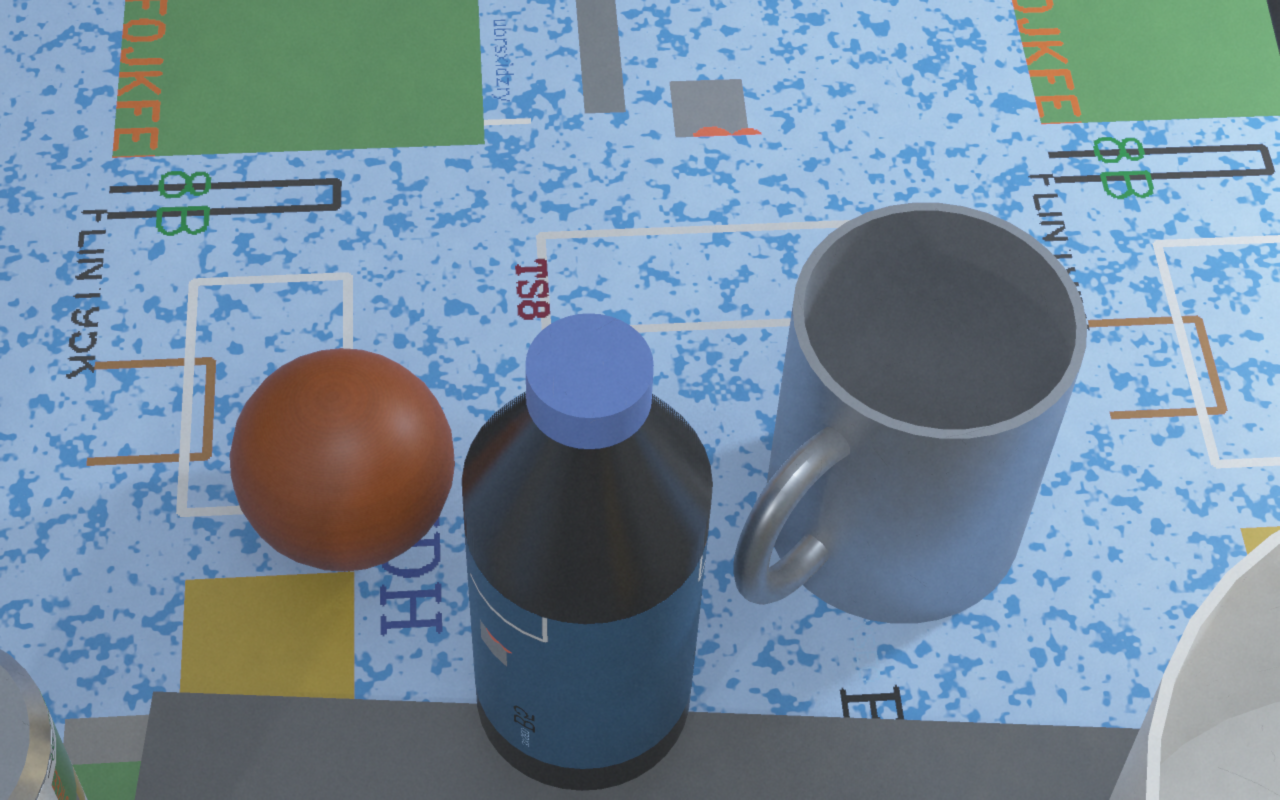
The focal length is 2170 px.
Compared to 4.7 centimeters, is the mug wider? True or false?
true
In this image, is the ball narrower than 3 centimeters? True or false?
false
Looking at this picture, how long is the mug? [cm]
Best guess, 12.9 centimeters.
Do you know how wide the bottle is? [cm]
It measures about 6.2 centimeters.
